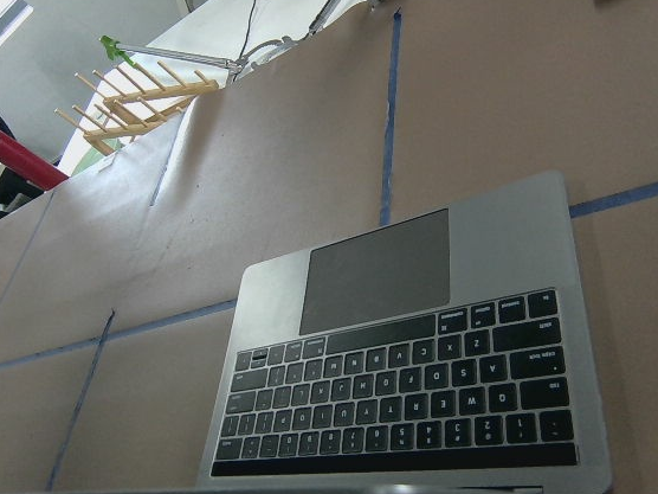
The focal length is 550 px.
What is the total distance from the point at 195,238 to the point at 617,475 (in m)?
0.506

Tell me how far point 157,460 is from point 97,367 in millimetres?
198

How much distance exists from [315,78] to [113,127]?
67.3 cm

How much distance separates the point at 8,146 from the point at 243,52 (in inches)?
24.95

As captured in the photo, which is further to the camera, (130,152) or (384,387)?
(130,152)

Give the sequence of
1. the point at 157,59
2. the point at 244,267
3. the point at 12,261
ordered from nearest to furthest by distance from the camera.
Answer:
the point at 244,267, the point at 12,261, the point at 157,59

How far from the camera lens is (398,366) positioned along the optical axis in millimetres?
382

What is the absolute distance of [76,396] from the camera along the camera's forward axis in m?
0.641

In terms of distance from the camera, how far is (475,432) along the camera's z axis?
324mm

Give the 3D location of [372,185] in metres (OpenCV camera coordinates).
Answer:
(0.040, -0.058, 0.512)

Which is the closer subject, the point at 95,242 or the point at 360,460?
the point at 360,460

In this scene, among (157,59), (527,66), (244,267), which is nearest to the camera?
(527,66)

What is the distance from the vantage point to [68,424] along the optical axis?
0.619 metres

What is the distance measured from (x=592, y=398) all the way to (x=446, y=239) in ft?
0.513

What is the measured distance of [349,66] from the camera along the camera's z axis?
65.0cm

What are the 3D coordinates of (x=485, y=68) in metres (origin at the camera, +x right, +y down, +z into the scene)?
(0.142, -0.163, 0.501)

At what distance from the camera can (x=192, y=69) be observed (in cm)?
119.0

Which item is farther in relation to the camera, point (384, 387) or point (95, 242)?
point (95, 242)

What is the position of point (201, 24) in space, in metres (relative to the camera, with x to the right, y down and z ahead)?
(-0.324, -0.566, 1.388)

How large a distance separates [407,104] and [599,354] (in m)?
0.315

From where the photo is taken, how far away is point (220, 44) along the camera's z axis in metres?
1.224

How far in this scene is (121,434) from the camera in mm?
547

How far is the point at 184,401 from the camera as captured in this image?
1.688ft
